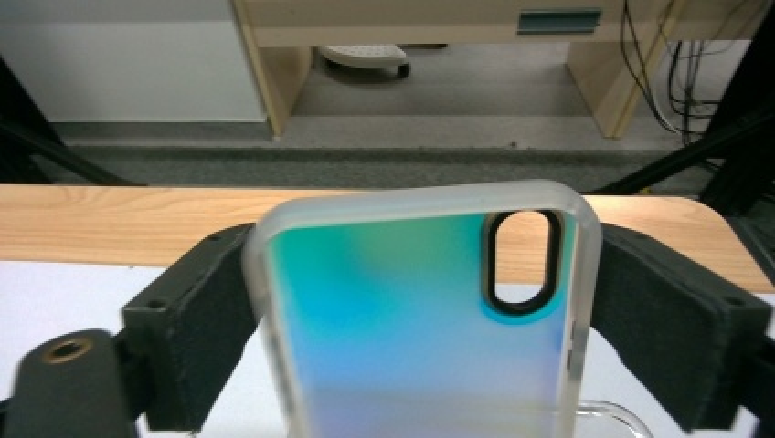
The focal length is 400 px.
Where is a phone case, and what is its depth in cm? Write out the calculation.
Position in the image: (410, 360)
Opposite edges: (256, 309), (589, 309)
Size in pixels = 589 − 256 = 333 px
Actual size ≈ 7.4 cm
Distance = focal length × actual size / size in pixels = 400 × 7.4 / 333 = 8.9 cm
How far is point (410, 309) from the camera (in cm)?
9.0
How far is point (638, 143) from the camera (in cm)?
134.4
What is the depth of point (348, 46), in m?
1.665
